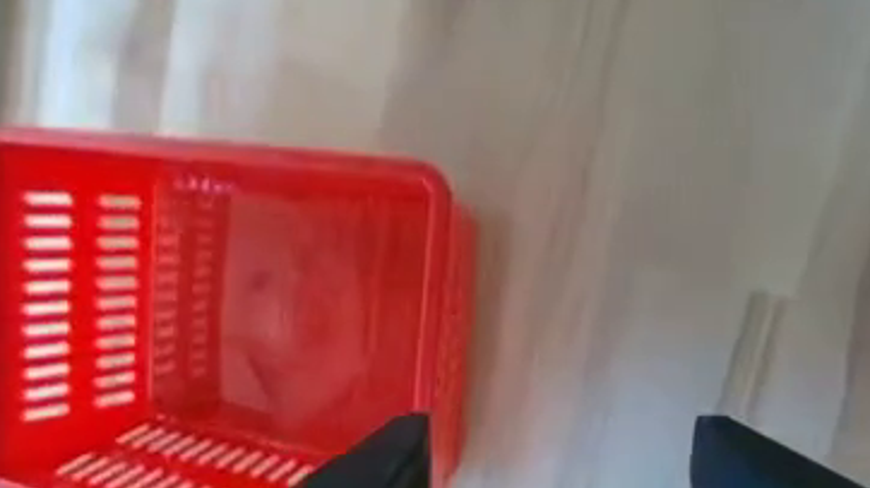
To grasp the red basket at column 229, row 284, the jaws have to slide left.
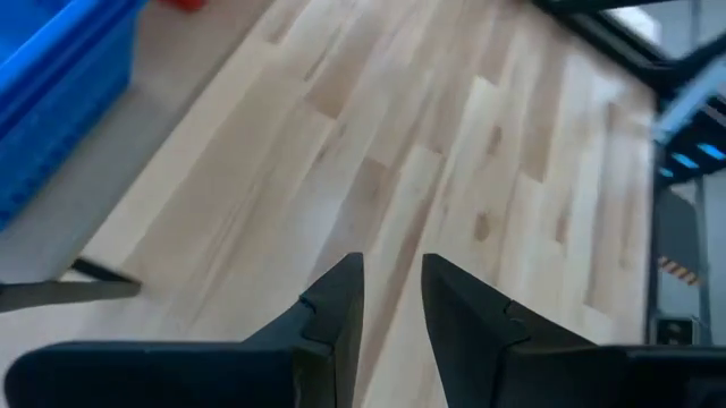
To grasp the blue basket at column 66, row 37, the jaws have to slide left.
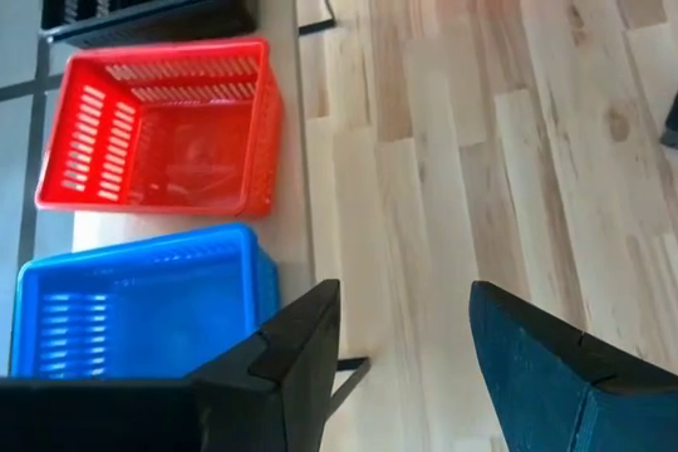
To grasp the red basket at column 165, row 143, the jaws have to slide left.
